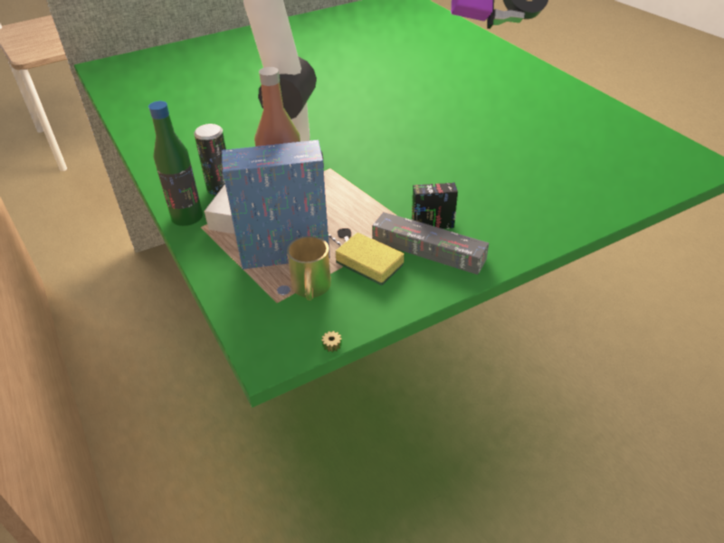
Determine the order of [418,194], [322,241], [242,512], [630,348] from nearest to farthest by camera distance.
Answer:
[322,241], [418,194], [242,512], [630,348]

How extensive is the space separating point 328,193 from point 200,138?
264mm

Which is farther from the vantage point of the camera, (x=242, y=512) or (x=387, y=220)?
(x=242, y=512)

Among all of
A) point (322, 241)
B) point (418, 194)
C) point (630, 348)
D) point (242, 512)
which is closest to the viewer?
point (322, 241)

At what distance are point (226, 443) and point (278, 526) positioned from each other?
26.6cm

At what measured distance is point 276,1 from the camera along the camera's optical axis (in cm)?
105.7

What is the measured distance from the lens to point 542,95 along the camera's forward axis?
4.985 feet

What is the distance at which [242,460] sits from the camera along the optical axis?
1561 mm

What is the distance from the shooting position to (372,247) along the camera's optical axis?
3.509 feet

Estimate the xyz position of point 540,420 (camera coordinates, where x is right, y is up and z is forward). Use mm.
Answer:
(466, -388, 1629)

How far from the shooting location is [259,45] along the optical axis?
3.623 feet

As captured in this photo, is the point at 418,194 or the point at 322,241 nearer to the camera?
the point at 322,241

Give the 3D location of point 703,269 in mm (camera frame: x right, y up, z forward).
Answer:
(1116, 7, 2040)

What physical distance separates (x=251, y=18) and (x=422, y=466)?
3.547 ft

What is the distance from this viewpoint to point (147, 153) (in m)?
1.361

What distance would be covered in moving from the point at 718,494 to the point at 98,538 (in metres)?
1.381

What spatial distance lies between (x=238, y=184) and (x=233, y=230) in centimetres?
19.7

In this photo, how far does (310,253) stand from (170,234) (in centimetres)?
29.2

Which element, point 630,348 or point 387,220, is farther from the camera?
point 630,348

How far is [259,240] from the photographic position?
3.408 feet

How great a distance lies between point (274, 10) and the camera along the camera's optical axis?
1.061 m

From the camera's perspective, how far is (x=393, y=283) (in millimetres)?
1043

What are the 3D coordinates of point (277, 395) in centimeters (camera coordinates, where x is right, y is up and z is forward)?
(-12.3, -18.0, 91.1)
